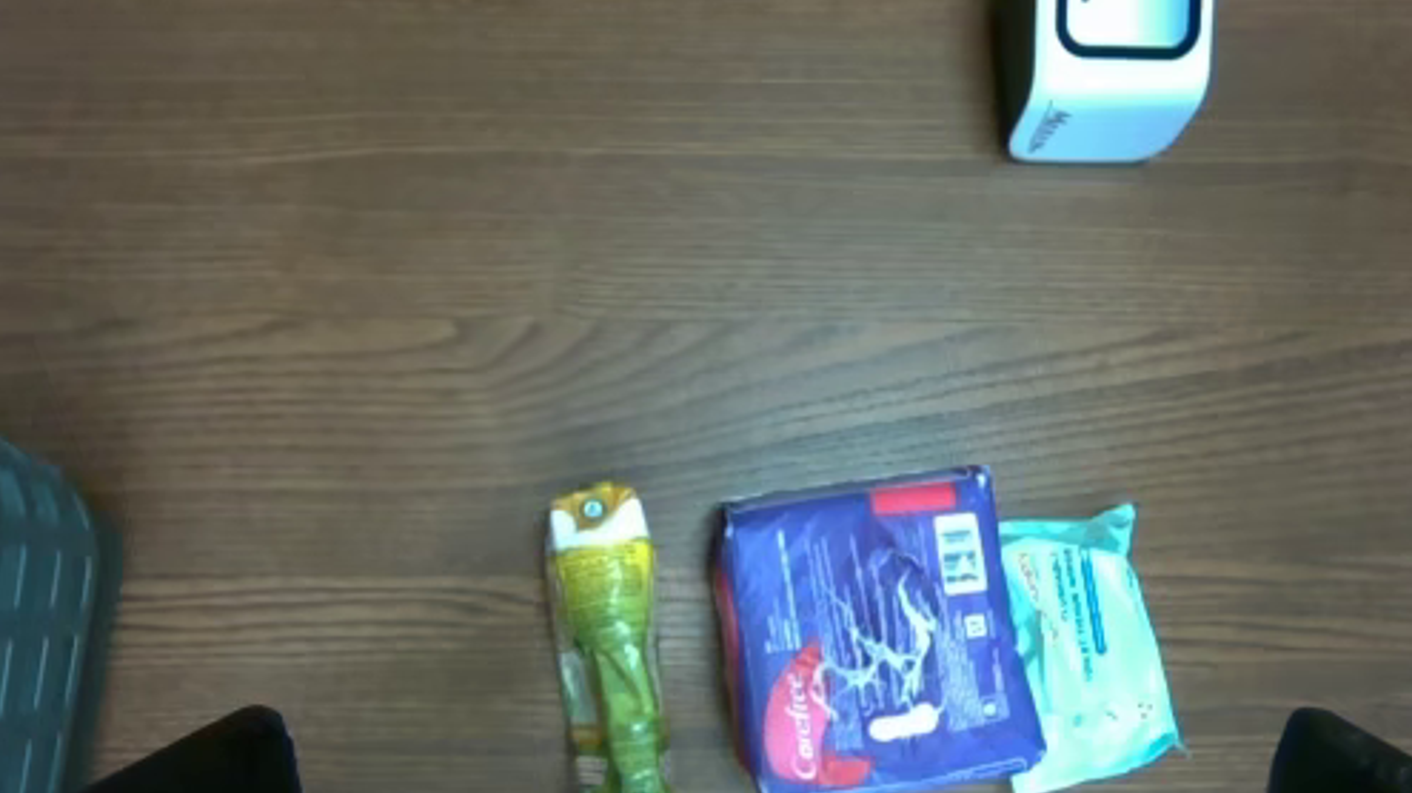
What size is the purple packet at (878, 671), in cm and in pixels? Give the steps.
True size ≈ 12.5 cm
Edges: (848, 486), (898, 790)
Size in the image = √((898 − 848)² + (790 − 486)²) = 308 px
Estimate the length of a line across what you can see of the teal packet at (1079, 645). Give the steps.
True size ≈ 11.4 cm
Edges: (1063, 522), (1098, 777)
Size in the image = √((1098 − 1063)² + (777 − 522)²) = 257 px
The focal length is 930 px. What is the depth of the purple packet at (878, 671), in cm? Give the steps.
Distance from the camera = focal length × true size ÷ size in the image = 930 × 12.5 ÷ 308 = 37.7 cm
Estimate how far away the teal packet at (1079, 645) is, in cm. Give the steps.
Distance from the camera = focal length × true size ÷ size in the image = 930 × 11.4 ÷ 257 = 41.3 cm
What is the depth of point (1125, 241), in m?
0.491
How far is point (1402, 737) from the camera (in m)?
0.454
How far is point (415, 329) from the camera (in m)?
0.445
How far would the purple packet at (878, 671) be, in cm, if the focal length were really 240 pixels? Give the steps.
Distance from the camera = focal length × true size ÷ size in the image = 240 × 12.5 ÷ 308 = 9.7 cm
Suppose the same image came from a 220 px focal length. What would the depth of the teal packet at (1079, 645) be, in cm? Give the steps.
Distance from the camera = focal length × true size ÷ size in the image = 220 × 11.4 ÷ 257 = 9.8 cm
